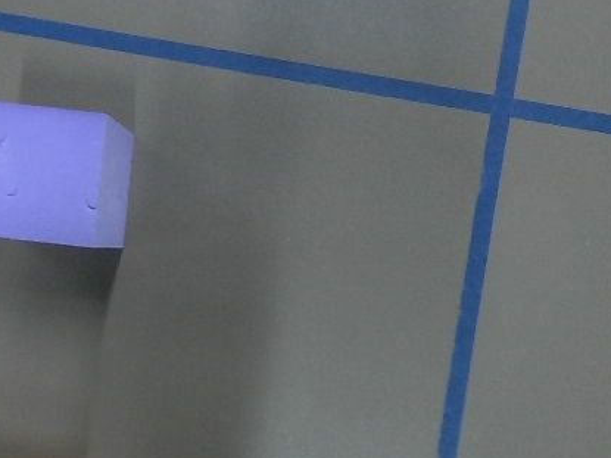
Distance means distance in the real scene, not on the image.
Euclidean distance the point at (398, 140) to the point at (496, 392): 14.0 centimeters.
the point at (495, 92) camera distance: 36.6 centimeters.
estimated depth of the point at (398, 140): 36.3 centimeters.
the point at (495, 80) camera range: 36.6 centimeters.
